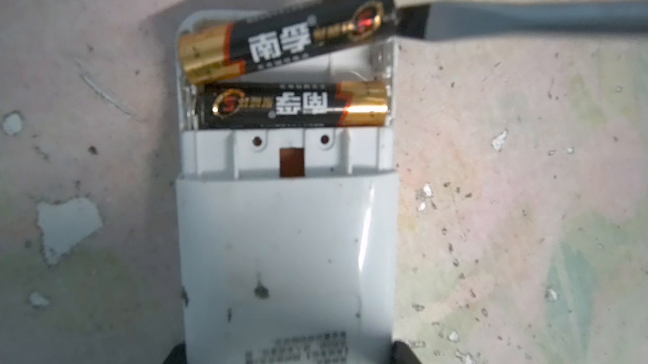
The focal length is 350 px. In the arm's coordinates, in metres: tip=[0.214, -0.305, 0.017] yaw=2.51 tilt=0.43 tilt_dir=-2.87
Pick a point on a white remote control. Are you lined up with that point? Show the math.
White remote control: at (288, 248)
Going straight down, the gripper lands at: (284, 358)
Offset right in the image: about -0.002 m
Offset up in the image: about 0.033 m
Image right, in the arm's axes = (cos(yaw), sin(yaw)) = (cos(2.51), sin(2.51)) = (-0.807, 0.590)
Image up, in the arm's axes = (-sin(yaw), cos(yaw)) = (-0.590, -0.807)
Move = offset right * image right + offset up * image up = -0.002 * (-0.807, 0.590) + 0.033 * (-0.590, -0.807) = (-0.018, -0.028) m
Target = tip + move = (0.214, -0.305) + (-0.018, -0.028) = (0.196, -0.333) m
Distance to move = sqrt((-0.018)^2 + (-0.028)^2) = 0.033 m
Lined up (within 0.02 m)? 0.033 >= 0.02, so no
